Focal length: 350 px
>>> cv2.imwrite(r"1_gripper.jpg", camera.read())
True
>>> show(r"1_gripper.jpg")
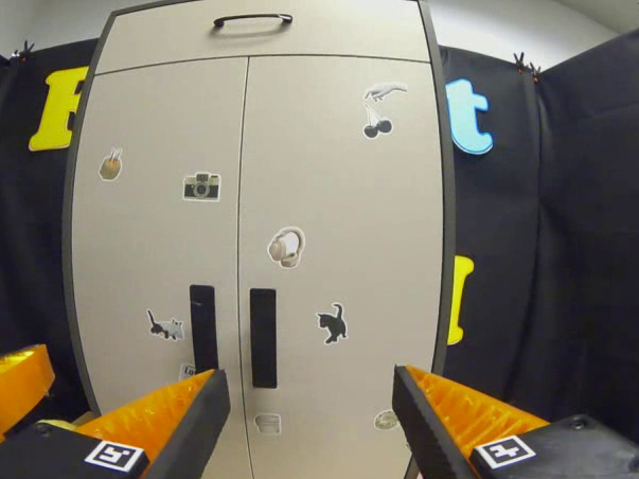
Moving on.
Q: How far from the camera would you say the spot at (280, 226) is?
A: around 40.6 centimetres
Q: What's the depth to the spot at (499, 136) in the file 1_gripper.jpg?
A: around 93.1 centimetres
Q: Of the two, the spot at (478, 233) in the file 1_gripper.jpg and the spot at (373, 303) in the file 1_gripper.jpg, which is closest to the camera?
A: the spot at (373, 303) in the file 1_gripper.jpg
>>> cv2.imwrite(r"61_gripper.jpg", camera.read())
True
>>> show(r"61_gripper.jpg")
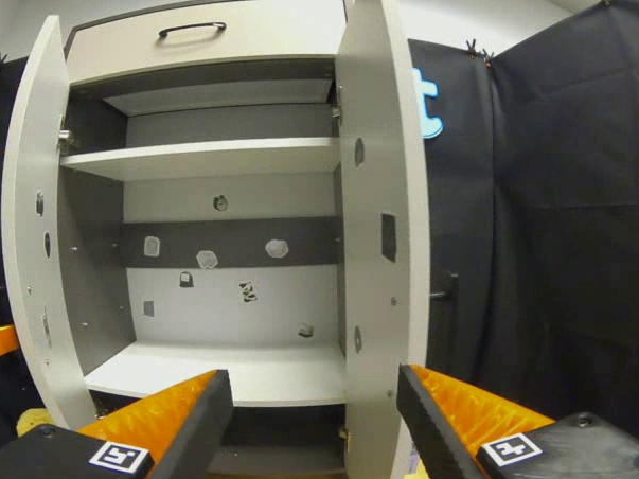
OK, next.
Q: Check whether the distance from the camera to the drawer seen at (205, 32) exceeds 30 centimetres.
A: yes
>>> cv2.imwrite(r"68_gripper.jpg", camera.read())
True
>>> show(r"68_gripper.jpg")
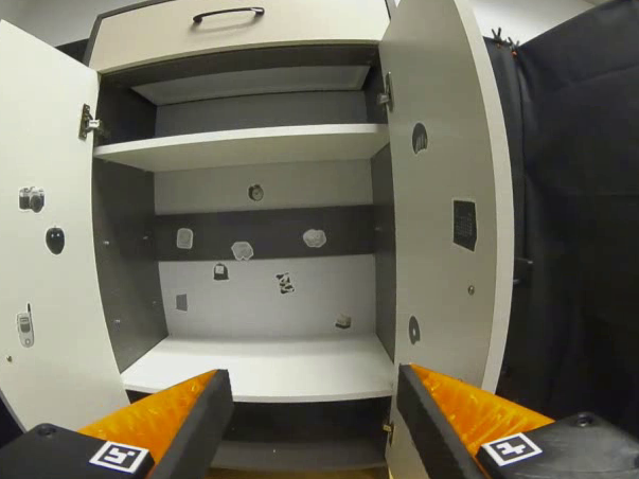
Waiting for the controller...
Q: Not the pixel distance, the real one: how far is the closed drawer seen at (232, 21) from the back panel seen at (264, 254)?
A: around 53.3 centimetres
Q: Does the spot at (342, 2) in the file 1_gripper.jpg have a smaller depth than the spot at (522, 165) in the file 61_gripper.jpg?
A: yes
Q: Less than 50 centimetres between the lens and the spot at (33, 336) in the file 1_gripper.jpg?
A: no
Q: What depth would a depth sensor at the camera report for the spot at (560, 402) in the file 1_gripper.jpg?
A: around 69.3 centimetres
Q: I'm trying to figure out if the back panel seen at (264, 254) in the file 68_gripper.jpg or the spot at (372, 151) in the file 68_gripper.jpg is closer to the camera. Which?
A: the spot at (372, 151) in the file 68_gripper.jpg
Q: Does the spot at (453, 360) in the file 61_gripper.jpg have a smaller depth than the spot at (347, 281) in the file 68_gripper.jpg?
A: no
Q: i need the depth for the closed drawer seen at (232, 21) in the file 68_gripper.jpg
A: around 40.3 centimetres
